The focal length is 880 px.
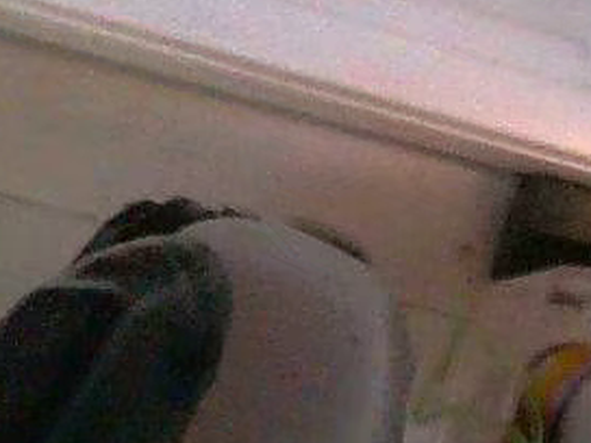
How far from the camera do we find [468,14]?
0.289 m

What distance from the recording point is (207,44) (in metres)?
0.291

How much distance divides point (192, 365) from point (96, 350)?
2.3cm

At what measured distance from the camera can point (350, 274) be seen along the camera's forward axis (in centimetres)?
14.1

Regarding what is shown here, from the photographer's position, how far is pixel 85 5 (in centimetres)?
29.1

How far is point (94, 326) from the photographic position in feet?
0.243

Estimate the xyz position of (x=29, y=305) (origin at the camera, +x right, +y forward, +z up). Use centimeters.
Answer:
(-2.2, 8.0, -0.7)

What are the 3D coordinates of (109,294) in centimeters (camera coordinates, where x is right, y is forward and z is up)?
(-1.5, 7.9, -0.6)

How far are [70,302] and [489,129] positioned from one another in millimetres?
232

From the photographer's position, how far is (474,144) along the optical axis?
1.004ft

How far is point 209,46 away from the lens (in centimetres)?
29.1

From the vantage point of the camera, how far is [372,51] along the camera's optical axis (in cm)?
28.9

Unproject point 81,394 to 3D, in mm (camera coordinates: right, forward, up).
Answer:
(-16, 69, -13)

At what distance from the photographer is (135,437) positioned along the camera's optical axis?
0.260 ft

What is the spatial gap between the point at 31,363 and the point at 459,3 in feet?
0.807
